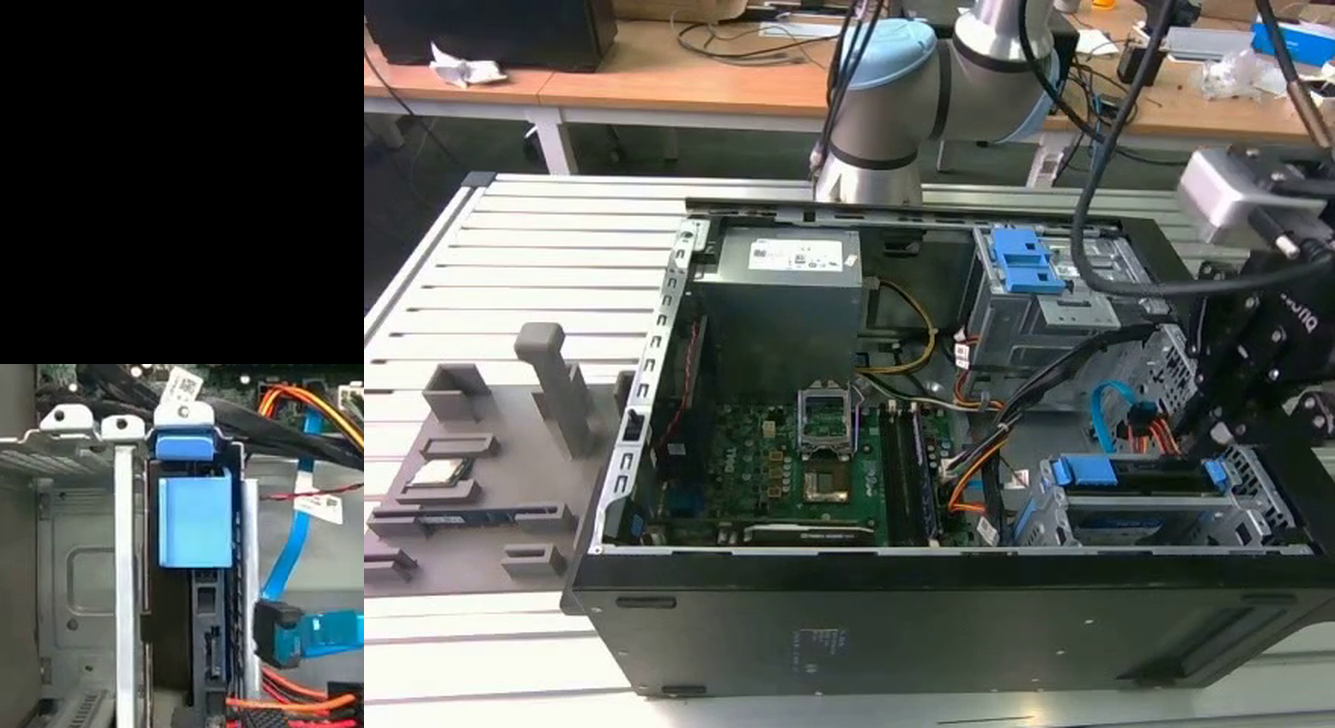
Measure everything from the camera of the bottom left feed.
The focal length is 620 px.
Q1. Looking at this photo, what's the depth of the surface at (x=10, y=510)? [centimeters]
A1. 27.8 centimeters from the camera.

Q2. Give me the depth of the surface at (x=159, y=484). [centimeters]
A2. The depth is 17.9 centimeters.

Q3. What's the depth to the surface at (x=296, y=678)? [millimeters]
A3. The surface at (x=296, y=678) sits about 340 millimeters away.

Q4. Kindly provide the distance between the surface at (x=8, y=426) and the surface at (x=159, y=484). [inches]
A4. Best guess: 4.0 inches.

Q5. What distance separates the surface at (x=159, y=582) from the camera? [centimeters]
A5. 18.5 centimeters, roughly.

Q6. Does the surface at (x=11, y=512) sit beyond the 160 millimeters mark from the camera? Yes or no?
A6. Yes.

